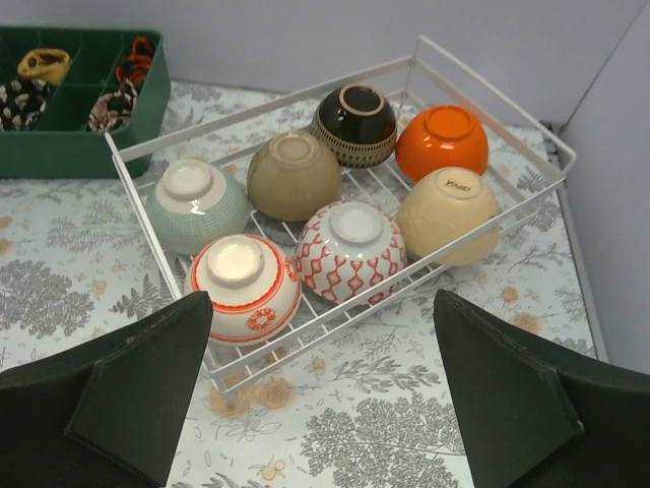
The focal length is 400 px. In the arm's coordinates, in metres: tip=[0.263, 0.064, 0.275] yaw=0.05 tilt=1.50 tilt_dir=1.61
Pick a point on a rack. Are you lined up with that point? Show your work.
Rack: at (301, 332)
Going straight down, the gripper lands at: (311, 440)
Offset right in the image ~ -0.011 m
Offset up in the image ~ 0.060 m
Image right, in the arm's axes = (cos(yaw), sin(yaw)) = (cos(0.05), sin(0.05)) = (0.999, 0.050)
Image up, in the arm's axes = (-sin(yaw), cos(yaw)) = (-0.050, 0.999)
Move = offset right * image right + offset up * image up = -0.011 * (0.999, 0.050) + 0.060 * (-0.050, 0.999) = (-0.014, 0.059) m
Target = tip + move = (0.263, 0.064) + (-0.014, 0.059) = (0.249, 0.123) m
Distance to move = sqrt((-0.014)**2 + 0.059**2) = 0.061 m
Lined up (within 0.02 m)? 0.061 >= 0.02, so no
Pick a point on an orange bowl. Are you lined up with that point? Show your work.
Orange bowl: at (445, 136)
Going straight down, the gripper lands at: (311, 440)
Offset right in the image ~ 0.143 m
Offset up in the image ~ 0.295 m
Image right, in the arm's axes = (cos(yaw), sin(yaw)) = (cos(0.05), sin(0.05)) = (0.999, 0.050)
Image up, in the arm's axes = (-sin(yaw), cos(yaw)) = (-0.050, 0.999)
Move = offset right * image right + offset up * image up = 0.143 * (0.999, 0.050) + 0.295 * (-0.050, 0.999) = (0.128, 0.302) m
Target = tip + move = (0.263, 0.064) + (0.128, 0.302) = (0.391, 0.366) m
Distance to move = sqrt(0.128**2 + 0.302**2) = 0.328 m
Lined up (within 0.02 m)? 0.328 >= 0.02, so no
